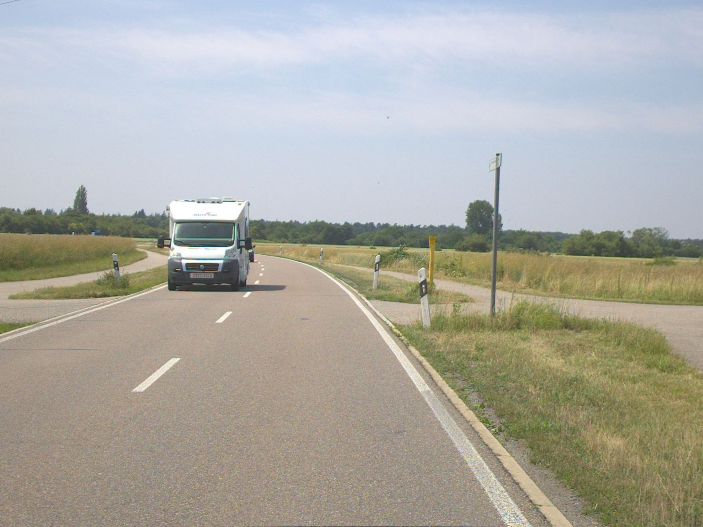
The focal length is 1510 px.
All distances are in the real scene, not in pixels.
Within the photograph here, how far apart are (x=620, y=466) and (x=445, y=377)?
660cm

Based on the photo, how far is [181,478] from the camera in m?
9.48

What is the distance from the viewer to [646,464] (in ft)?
32.9

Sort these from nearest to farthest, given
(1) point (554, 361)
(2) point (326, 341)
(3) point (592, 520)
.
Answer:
(3) point (592, 520)
(1) point (554, 361)
(2) point (326, 341)

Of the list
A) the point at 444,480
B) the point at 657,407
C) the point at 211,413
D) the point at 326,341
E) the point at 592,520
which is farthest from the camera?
the point at 326,341

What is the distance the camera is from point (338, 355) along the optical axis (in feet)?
62.9

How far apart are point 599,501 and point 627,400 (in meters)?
5.82

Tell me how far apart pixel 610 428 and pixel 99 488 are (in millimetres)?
4818

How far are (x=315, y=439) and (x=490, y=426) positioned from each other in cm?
192

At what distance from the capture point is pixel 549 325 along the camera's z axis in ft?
84.1

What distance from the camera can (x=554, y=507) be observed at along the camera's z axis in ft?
29.1

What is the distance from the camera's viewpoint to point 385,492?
29.7ft

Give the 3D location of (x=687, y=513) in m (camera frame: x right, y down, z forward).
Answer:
(1.85, 1.37, 8.27)

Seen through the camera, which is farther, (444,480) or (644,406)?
(644,406)

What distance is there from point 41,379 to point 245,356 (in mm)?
3624

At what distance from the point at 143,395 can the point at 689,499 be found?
680 centimetres

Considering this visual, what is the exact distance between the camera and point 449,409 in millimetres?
13510

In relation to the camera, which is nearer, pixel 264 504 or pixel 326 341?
pixel 264 504

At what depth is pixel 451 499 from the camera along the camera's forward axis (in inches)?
345

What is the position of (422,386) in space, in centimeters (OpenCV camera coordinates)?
(73, 125, 1544)

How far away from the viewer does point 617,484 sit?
9.50 metres

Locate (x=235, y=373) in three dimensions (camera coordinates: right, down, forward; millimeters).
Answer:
(-1295, 1215, 16767)

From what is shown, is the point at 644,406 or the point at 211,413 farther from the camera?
the point at 644,406
